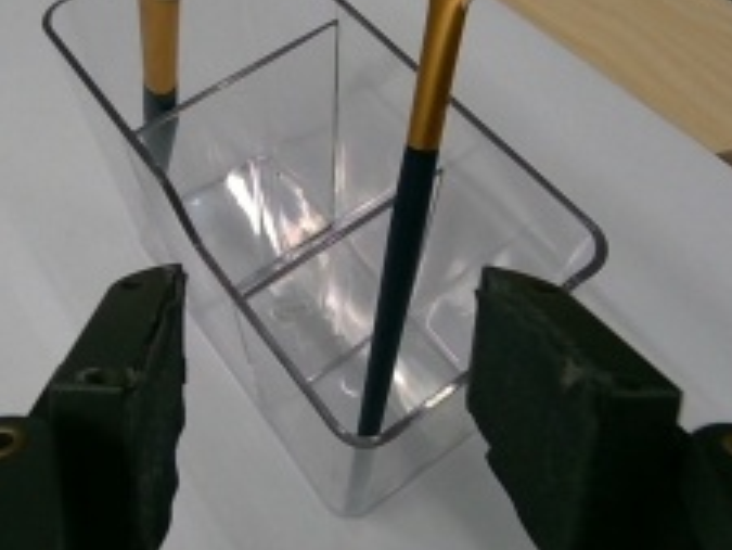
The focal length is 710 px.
distance camera pixel [492, 398]
Measure in cm. -> 9.6 centimeters.
Could you figure out which of pixel [557, 489] and pixel [40, 538] is farther away? -> Pixel [557, 489].
Figure out whether pixel [252, 431] or pixel [34, 69] is nearer the camera. -> Pixel [252, 431].
Say the depth of pixel [8, 82]. Measure in cm. -> 28.4 centimeters.
Tell me how far into the scene pixel [509, 56] sits, measured from the camera. Measure in cm. -> 30.3 centimeters.
